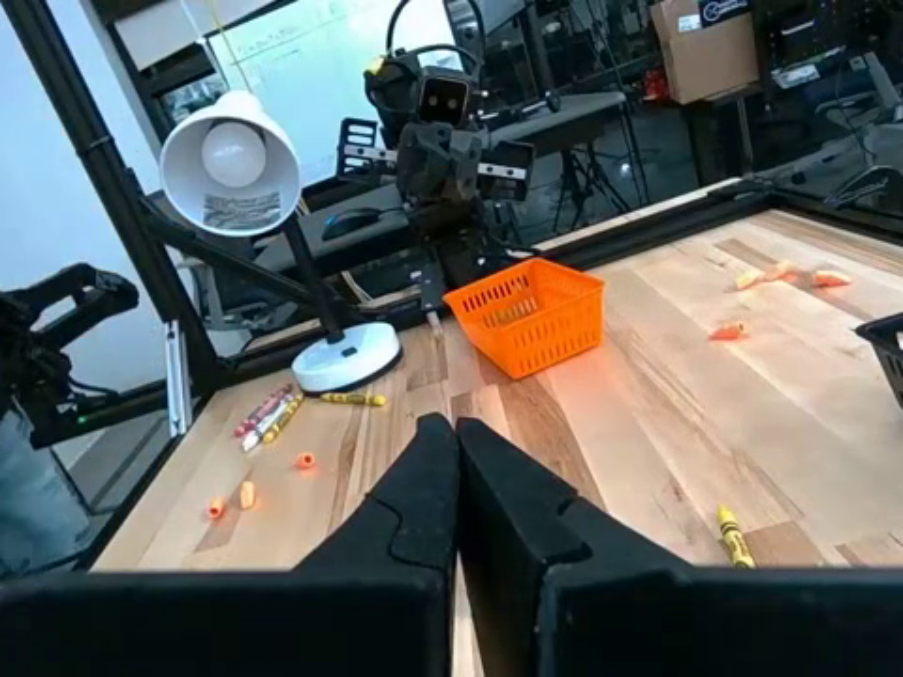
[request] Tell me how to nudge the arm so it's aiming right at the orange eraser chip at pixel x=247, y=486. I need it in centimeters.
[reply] You'd go 14.4 centimetres left and 24.6 centimetres down.
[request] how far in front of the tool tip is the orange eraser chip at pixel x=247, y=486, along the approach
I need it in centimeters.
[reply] Estimated 34.7 centimetres.
